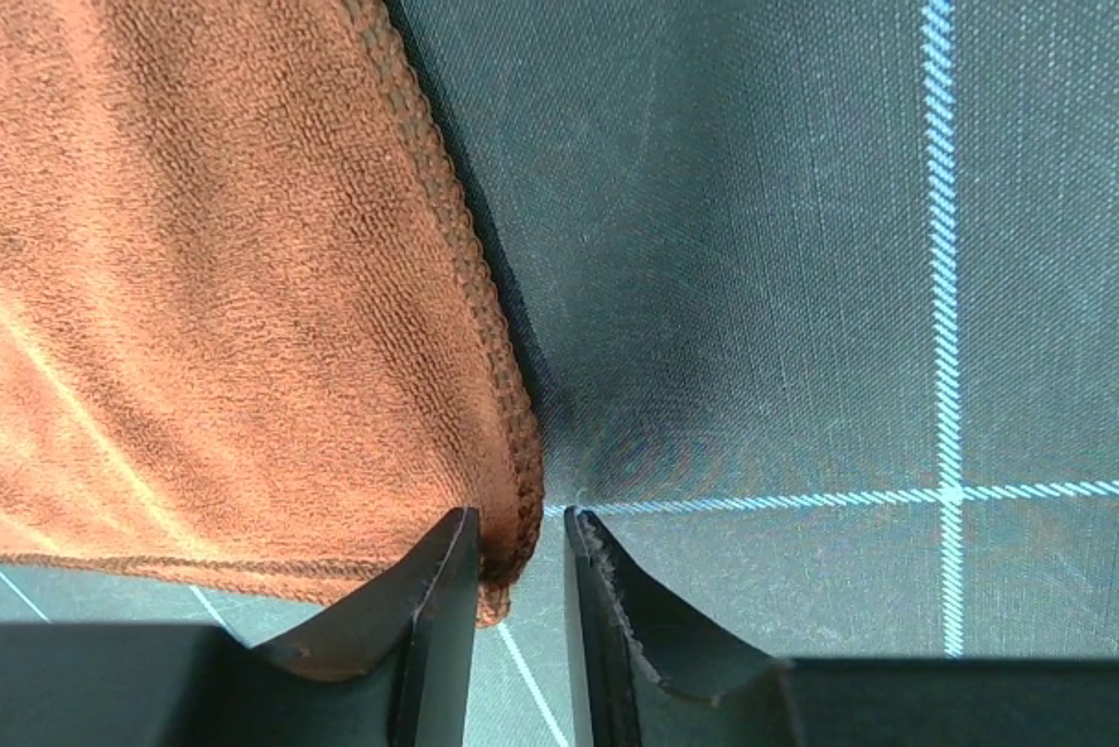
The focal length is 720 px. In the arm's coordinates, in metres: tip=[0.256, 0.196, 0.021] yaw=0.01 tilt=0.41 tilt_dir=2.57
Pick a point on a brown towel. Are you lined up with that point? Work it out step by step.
Brown towel: at (227, 369)
Where the gripper would land: (522, 522)
Offset right in the image ≈ -0.064 m
Offset up in the image ≈ 0.026 m
Image right, in the arm's axes = (cos(yaw), sin(yaw)) = (cos(0.01), sin(0.01)) = (1.000, 0.010)
Image up, in the arm's axes = (-sin(yaw), cos(yaw)) = (-0.010, 1.000)
Move = offset right × image right + offset up × image up = -0.064 × (1.000, 0.010) + 0.026 × (-0.010, 1.000) = (-0.064, 0.025) m
Goal = tip + move = (0.256, 0.196) + (-0.064, 0.025) = (0.192, 0.221) m
Distance to move = √((-0.064)² + 0.025²) = 0.069 m
Lined up (within 0.02 m)? 0.069 ≥ 0.02, so no
